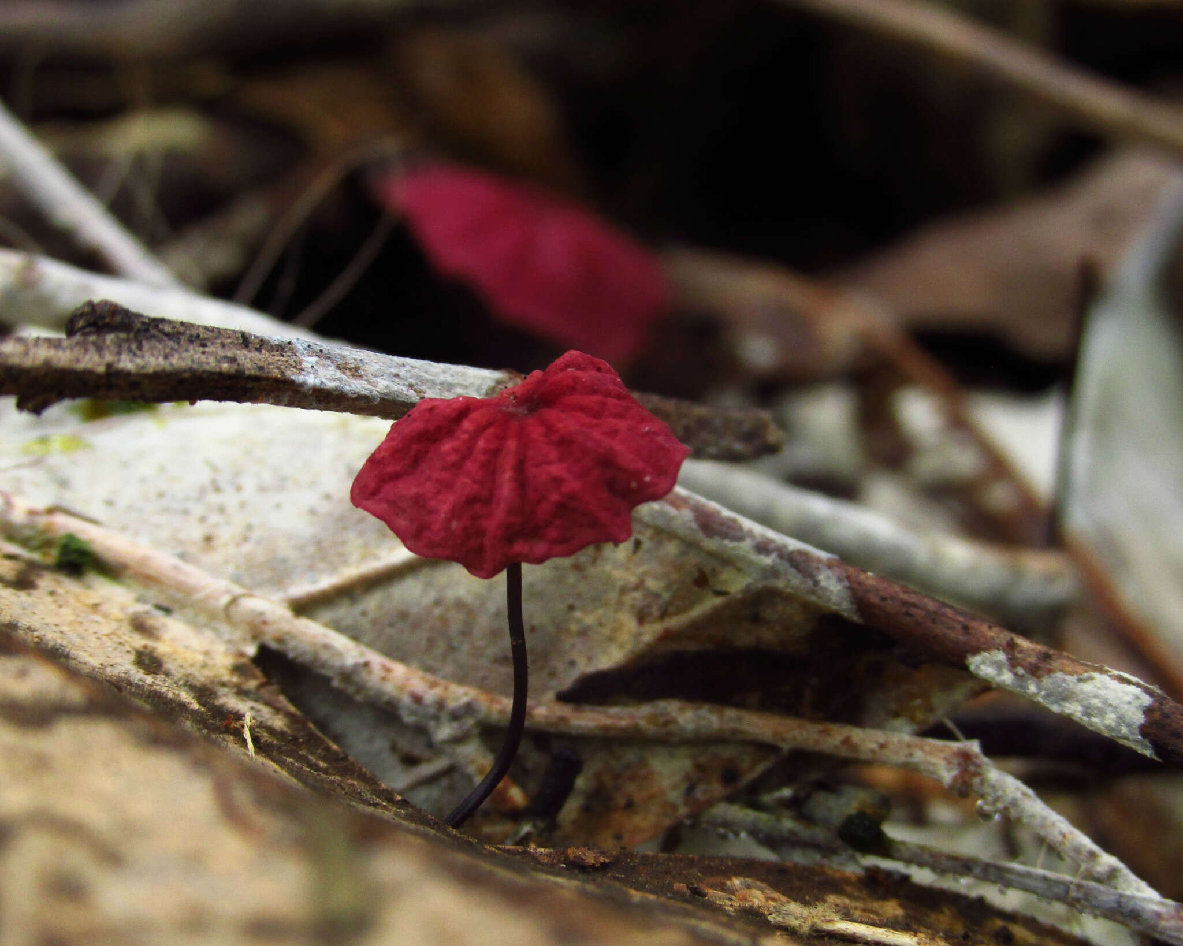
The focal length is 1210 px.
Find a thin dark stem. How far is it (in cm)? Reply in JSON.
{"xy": [513, 711], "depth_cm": 5.3}
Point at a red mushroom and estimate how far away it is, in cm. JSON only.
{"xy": [521, 486], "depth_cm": 4.9}
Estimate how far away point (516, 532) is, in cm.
4.8
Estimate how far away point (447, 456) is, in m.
0.049
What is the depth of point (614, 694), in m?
0.058
